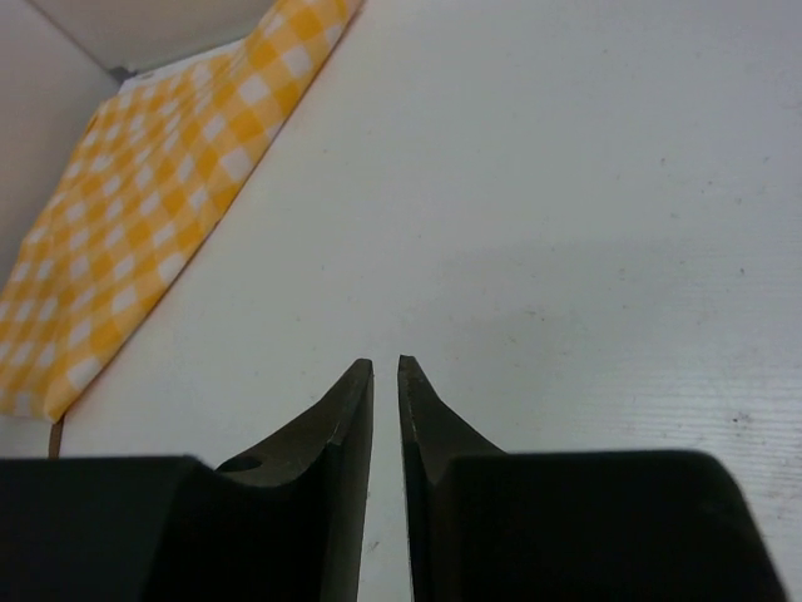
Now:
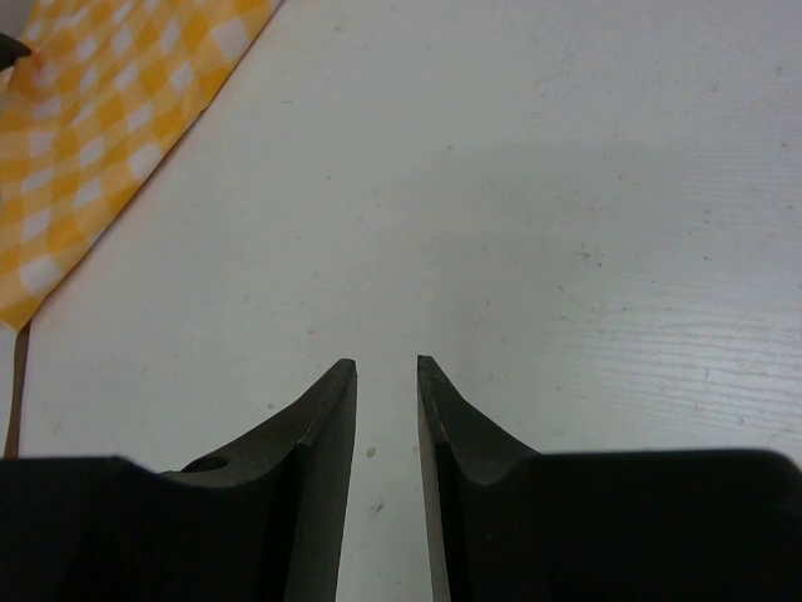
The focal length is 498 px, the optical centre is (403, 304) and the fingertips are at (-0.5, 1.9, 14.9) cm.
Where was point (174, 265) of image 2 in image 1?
[196, 352]
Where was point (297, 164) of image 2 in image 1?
[296, 259]
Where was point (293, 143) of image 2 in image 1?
[292, 243]
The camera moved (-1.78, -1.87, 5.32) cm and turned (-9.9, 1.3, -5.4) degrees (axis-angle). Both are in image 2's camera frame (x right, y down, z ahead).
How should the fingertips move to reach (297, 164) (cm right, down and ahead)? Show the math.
Same point in image 1: (296, 259)
Lens distortion: small
Without the rotation = (296, 259) rotated by (9.9, -1.3, 5.4) degrees = (289, 159)
Shift in x = 289 - 297 = -8 px, too small to triangulate
Depth by eye: about 32.2 cm
Right of the camera = (x - centre x) * depth / focal length = (297 - 403) * 32.2 / 498 = -6.9 cm
Down from the camera = (y - centre y) * depth / focal length = (164 - 304) * 32.2 / 498 = -9.1 cm
From the fingertips = (right, down, depth) - fingertips = (-6.9, -9.1, 32.2) - (-0.5, 1.9, 14.9) = (-6.4, -11.0, 17.3) cm
Would the fingertips close on that exact spot? no
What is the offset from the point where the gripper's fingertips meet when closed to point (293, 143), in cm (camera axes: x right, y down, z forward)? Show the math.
Same point in image 1: (292, 243)
Lens distortion: small
Without the rotation = (292, 243) rotated by (9.9, -1.3, 5.4) degrees = (286, 141)
Shift in x = 286 - 293 = -7 px, too small to triangulate
Depth by eye: about 32.9 cm
Right of the camera = (x - centre x) * depth / focal length = (293 - 403) * 32.9 / 498 = -7.3 cm
Down from the camera = (y - centre y) * depth / focal length = (143 - 304) * 32.9 / 498 = -10.6 cm
From the fingertips = (right, down, depth) - fingertips = (-7.3, -10.6, 32.9) - (-0.5, 1.9, 14.9) = (-6.8, -12.5, 18.0) cm
Would the fingertips close on that exact spot? no
